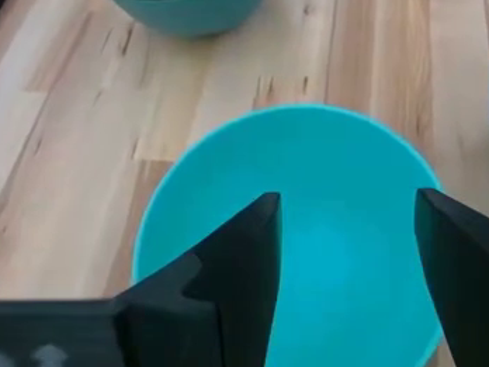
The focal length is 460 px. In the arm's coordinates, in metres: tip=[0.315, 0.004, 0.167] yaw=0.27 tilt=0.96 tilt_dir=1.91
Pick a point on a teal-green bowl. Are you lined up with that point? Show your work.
Teal-green bowl: pixel (194, 7)
Going straight down, the gripper lands at: (353, 337)
Error right in the picture ≈ -0.096 m
Error up in the picture ≈ 0.207 m
Picture right, in the arm's axes = (cos(yaw), sin(yaw)) = (cos(0.27), sin(0.27)) = (0.964, 0.267)
Picture up, in the arm's axes = (-sin(yaw), cos(yaw)) = (-0.267, 0.964)
Move = error right * picture right + error up * picture up = -0.096 * (0.964, 0.267) + 0.207 * (-0.267, 0.964) = (-0.148, 0.174) m
New position = tip + move = (0.315, 0.004) + (-0.148, 0.174) = (0.167, 0.178) m
Length of the move = sqrt((-0.148)^2 + 0.174^2) = 0.228 m
Lined up (within 0.02 m)? 0.228 >= 0.02, so no
